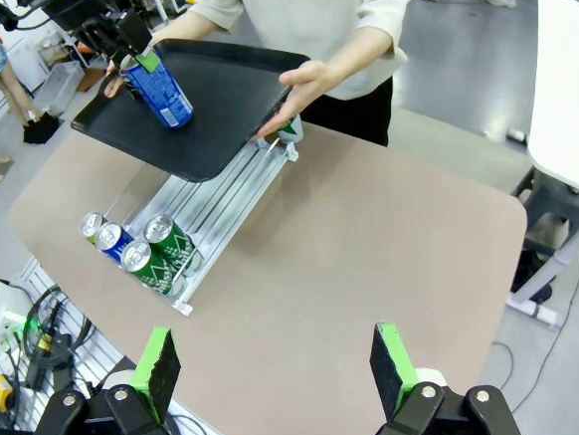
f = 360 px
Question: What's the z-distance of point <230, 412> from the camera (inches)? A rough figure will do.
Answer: 19 inches

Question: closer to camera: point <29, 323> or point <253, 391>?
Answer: point <253, 391>

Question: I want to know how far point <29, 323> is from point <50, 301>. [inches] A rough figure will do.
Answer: 4 inches

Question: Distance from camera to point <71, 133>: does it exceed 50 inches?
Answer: no

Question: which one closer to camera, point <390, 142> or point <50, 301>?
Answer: point <50, 301>

